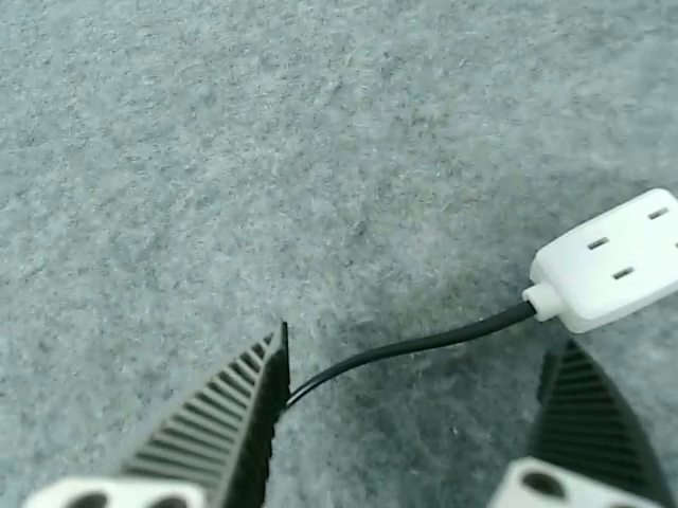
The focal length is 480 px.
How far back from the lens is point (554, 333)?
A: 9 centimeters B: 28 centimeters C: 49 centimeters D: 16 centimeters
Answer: D
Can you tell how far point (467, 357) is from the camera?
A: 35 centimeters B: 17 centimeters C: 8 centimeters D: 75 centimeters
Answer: B
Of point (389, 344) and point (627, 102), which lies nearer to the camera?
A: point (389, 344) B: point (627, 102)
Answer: A
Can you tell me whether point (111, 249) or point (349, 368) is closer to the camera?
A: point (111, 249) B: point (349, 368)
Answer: B
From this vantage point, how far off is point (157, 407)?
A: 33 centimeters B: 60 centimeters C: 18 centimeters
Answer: C
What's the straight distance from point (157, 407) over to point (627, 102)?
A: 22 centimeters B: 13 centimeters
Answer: A
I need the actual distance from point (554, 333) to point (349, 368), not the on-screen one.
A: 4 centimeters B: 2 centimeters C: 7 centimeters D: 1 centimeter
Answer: C
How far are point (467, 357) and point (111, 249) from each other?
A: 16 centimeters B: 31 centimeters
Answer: A
